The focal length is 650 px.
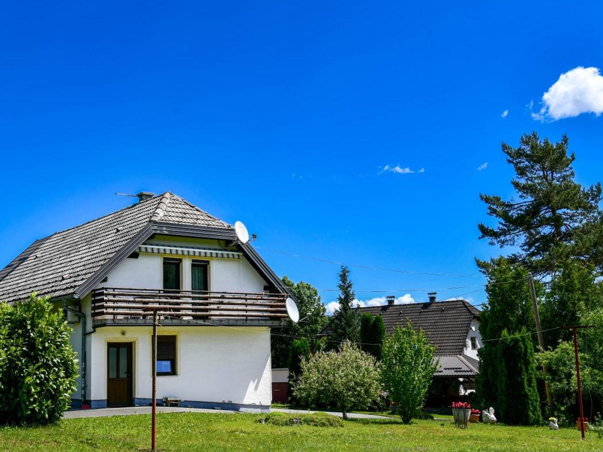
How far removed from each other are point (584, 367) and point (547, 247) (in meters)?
13.5

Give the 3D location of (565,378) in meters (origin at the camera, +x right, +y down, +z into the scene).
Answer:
(12.34, 7.18, 31.66)

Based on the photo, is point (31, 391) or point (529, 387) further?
point (529, 387)

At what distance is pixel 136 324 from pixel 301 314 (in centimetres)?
3089

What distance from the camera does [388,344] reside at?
81.4 ft

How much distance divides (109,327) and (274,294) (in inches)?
294

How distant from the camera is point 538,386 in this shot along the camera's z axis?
35.3 m

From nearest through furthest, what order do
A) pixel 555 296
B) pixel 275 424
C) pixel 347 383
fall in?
1. pixel 275 424
2. pixel 347 383
3. pixel 555 296

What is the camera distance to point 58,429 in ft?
48.7

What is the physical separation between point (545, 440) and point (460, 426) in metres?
4.24

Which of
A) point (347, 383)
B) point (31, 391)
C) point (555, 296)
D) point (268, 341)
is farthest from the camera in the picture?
point (555, 296)

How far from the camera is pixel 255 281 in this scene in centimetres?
2792

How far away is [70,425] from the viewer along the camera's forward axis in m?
16.1

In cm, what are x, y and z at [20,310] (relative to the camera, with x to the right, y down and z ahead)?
(-722, 217, 1630)

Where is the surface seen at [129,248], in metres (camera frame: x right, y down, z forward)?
(-6.33, 0.83, 23.66)

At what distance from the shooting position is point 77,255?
87.7 ft

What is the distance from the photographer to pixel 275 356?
165ft

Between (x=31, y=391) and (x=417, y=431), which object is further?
(x=417, y=431)

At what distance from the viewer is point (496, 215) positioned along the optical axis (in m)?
44.7

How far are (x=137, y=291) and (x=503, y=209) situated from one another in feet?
93.4

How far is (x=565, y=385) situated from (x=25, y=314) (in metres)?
24.9

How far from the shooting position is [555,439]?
19.9 metres

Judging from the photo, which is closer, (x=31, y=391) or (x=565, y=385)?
(x=31, y=391)
